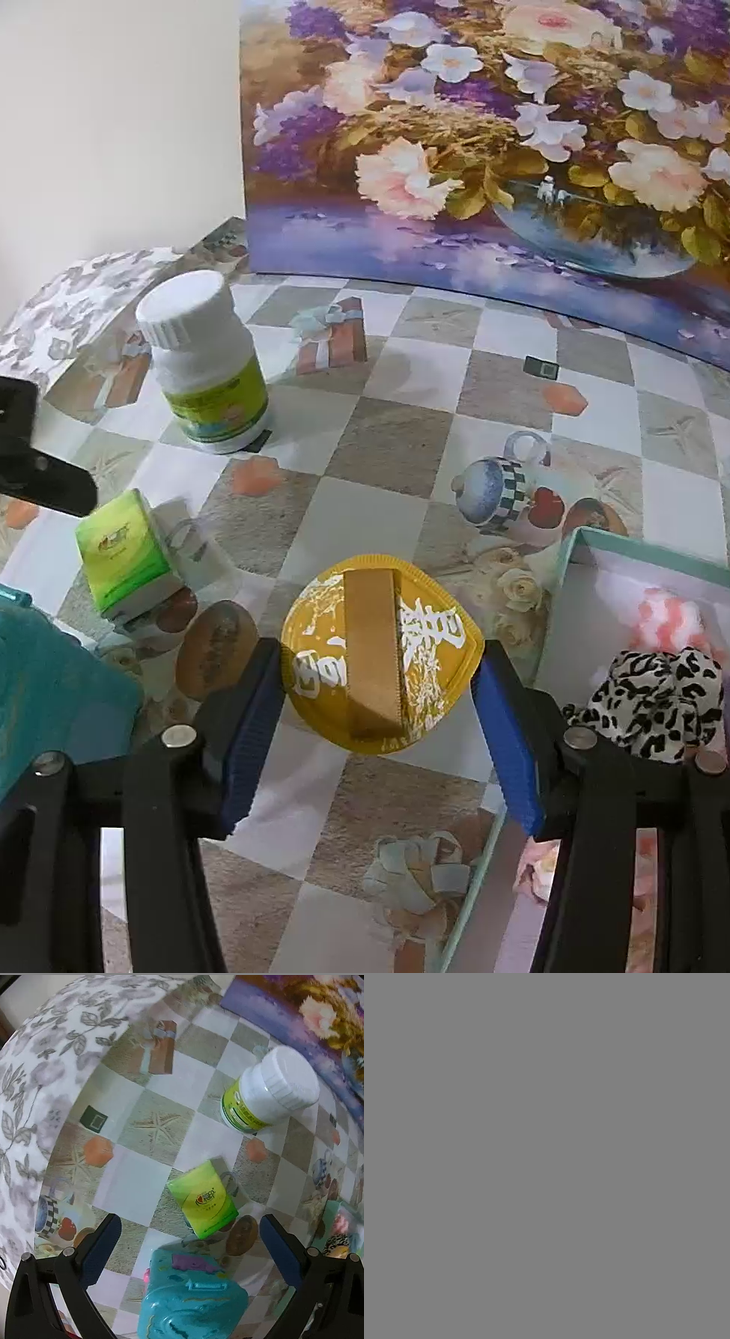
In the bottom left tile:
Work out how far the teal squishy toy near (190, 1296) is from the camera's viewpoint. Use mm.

84

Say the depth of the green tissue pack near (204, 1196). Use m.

0.155

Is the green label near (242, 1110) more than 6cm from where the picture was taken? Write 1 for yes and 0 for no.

1

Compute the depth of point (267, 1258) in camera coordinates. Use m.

0.186

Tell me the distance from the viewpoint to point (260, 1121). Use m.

0.139

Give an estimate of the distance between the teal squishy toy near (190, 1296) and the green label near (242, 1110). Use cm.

15.4

